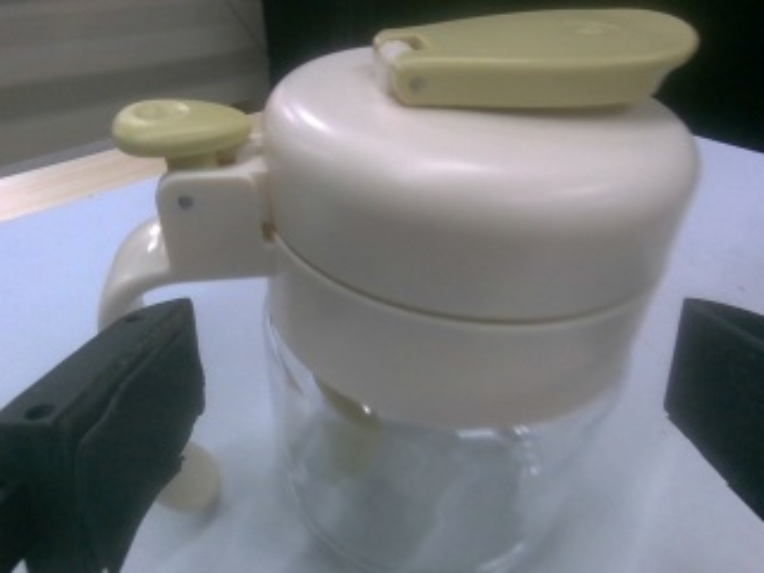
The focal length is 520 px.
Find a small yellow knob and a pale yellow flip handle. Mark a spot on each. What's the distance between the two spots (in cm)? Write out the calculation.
Small yellow knob: pixel (189, 132), depth ~ 8.1 cm
Pale yellow flip handle: pixel (552, 58), depth ~ 7.8 cm
Offset in the image plane ~ 5.7 cm
Depth offset = 8.1 - 7.8 = 0.3 cm
Straight-line distance = sqrt(offset in the image plane**2 + depth offset**2) = sqrt(5.7**2 + 0.3**2) = 5.7 cm
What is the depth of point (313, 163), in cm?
7.5
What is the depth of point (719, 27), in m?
0.551
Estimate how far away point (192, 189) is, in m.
0.082
